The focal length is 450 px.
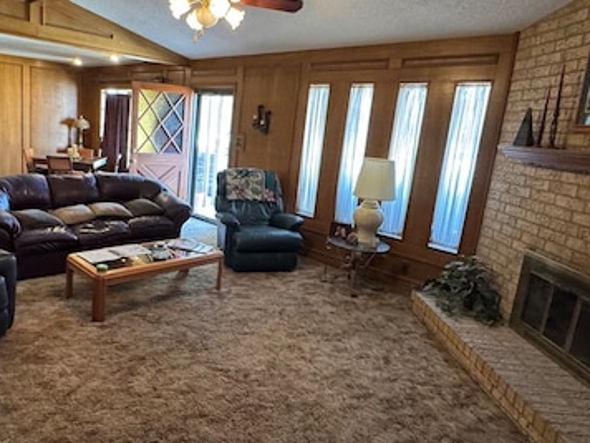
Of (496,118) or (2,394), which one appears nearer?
(2,394)

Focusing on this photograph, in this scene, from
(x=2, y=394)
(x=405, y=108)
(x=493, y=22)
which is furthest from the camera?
(x=405, y=108)

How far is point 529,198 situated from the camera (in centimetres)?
355

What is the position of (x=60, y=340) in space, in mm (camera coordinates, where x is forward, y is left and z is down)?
(2660, 1511, 767)

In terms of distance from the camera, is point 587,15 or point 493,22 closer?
point 587,15

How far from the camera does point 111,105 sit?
789 cm

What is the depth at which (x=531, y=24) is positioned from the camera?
12.2 feet

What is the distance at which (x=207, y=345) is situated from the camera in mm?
2917

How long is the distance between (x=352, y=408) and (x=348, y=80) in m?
3.40

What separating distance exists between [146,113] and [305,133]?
238 cm

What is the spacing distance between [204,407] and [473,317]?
2164 mm

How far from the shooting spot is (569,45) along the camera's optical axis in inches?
132

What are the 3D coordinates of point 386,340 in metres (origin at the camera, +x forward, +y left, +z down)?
(3.41, -0.61, 0.85)

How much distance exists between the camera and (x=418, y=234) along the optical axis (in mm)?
4547

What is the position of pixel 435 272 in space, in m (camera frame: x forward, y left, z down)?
(4.46, -1.23, 0.47)

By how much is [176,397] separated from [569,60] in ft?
10.8

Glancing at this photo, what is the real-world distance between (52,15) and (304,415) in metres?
4.69

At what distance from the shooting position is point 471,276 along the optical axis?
379 centimetres

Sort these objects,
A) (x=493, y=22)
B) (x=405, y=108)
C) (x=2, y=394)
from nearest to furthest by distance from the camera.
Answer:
(x=2, y=394), (x=493, y=22), (x=405, y=108)

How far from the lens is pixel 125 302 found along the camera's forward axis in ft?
11.0

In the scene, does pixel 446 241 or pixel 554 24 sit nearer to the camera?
pixel 554 24

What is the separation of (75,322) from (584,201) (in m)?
3.33

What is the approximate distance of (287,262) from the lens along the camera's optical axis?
461 cm
